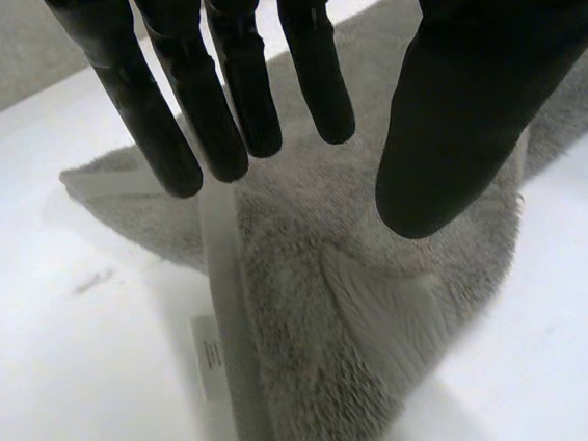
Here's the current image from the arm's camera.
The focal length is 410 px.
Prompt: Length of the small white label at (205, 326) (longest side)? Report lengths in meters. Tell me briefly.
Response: The maximum extent of the small white label at (205, 326) is roughly 0.05 m.

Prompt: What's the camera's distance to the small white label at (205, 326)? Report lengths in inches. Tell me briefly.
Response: The depth of the small white label at (205, 326) is 9 in.

